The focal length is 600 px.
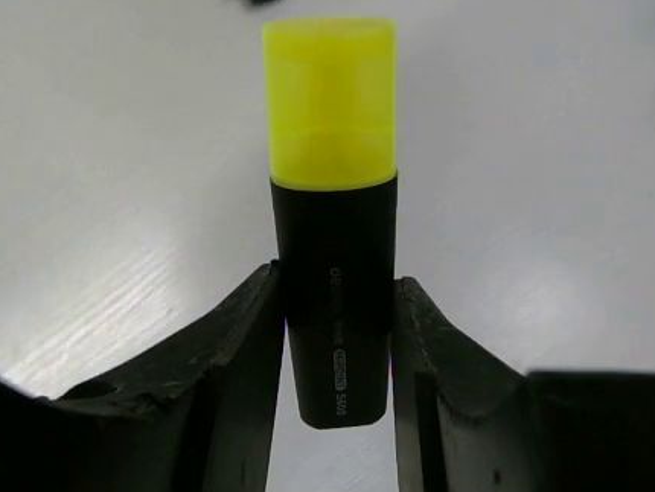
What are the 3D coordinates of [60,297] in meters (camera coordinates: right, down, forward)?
(-0.138, 0.026, 0.317)

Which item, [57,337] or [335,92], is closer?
[335,92]

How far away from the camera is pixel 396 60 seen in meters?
0.35

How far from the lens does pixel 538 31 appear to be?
0.37m

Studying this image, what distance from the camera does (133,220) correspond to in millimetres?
324

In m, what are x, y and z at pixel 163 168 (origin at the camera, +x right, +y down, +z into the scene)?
(-0.088, -0.042, 0.326)

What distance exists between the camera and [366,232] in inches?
5.11

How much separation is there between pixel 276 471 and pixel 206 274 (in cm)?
27.3

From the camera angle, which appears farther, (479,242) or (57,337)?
(479,242)

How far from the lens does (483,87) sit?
0.36 meters

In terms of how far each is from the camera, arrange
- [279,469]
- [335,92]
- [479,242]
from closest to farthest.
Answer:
[279,469] < [335,92] < [479,242]

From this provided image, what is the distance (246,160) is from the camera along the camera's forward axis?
33.4 centimetres

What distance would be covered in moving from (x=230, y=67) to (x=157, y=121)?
5.0 cm

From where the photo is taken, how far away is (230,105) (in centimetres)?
33.2

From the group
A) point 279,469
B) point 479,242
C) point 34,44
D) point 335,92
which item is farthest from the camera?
point 479,242

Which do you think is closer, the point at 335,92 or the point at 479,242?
the point at 335,92

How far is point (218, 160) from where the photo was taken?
0.33 meters

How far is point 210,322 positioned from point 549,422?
3.29 inches

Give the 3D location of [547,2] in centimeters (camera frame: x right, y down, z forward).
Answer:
(14.1, -15.6, 36.8)

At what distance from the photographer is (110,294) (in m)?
0.32

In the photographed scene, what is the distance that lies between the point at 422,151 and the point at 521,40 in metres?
0.10

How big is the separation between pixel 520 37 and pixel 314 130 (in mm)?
296

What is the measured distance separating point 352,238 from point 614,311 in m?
0.31
